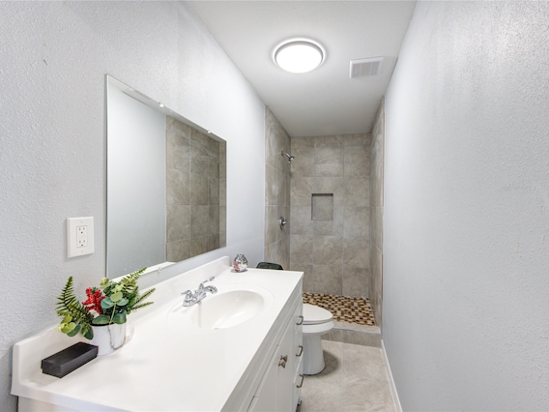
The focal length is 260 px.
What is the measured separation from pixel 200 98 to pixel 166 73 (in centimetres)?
28

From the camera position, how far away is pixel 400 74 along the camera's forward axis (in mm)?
1593

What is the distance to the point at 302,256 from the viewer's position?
3.67 meters

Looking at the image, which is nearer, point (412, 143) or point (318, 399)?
point (412, 143)

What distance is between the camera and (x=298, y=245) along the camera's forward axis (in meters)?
3.68

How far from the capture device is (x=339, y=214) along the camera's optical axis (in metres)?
3.54

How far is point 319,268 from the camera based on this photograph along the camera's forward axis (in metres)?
3.61

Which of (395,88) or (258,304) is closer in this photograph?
(258,304)

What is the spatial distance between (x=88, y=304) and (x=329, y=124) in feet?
9.56

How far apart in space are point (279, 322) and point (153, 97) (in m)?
1.11

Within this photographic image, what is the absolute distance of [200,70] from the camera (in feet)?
4.76

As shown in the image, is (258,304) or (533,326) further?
(258,304)

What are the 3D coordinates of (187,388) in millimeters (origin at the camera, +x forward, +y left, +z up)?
(614, 203, -430)

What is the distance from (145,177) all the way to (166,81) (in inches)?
18.0

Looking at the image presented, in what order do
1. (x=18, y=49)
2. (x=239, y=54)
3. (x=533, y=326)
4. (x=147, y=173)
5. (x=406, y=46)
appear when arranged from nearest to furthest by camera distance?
(x=533, y=326) → (x=18, y=49) → (x=147, y=173) → (x=406, y=46) → (x=239, y=54)

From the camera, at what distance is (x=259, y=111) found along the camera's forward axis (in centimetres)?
239

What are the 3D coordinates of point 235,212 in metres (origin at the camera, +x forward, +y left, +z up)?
(1.86, 0.28, -0.05)

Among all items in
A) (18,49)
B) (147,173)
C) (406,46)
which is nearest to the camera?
(18,49)

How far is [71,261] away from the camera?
80 cm

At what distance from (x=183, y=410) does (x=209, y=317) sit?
0.66m

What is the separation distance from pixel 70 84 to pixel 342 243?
10.8 ft

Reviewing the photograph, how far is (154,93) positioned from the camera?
1138 mm

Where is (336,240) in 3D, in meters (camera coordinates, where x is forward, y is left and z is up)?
(3.56, -0.88, -0.48)
